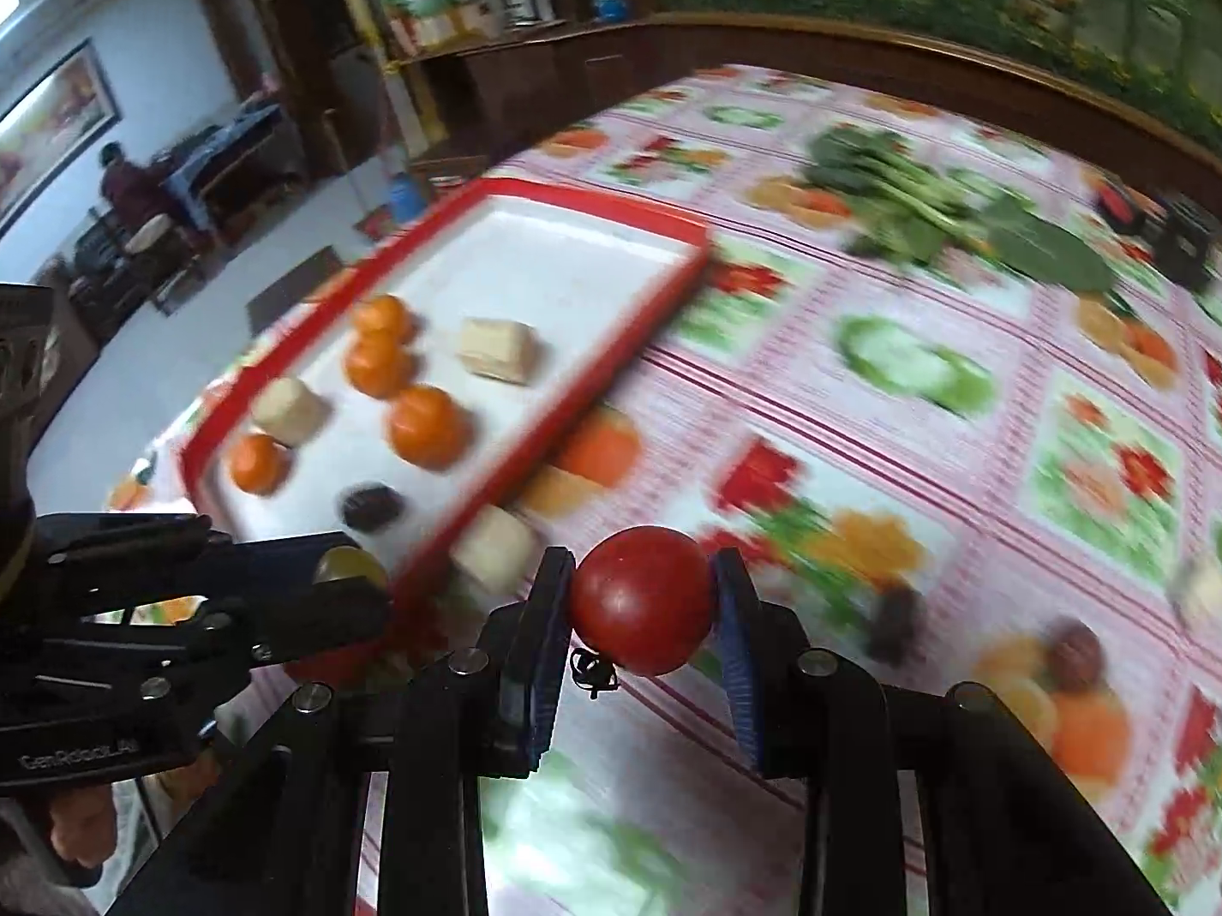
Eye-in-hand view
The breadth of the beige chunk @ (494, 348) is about 2.8 cm.
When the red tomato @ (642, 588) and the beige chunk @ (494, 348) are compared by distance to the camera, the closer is the red tomato.
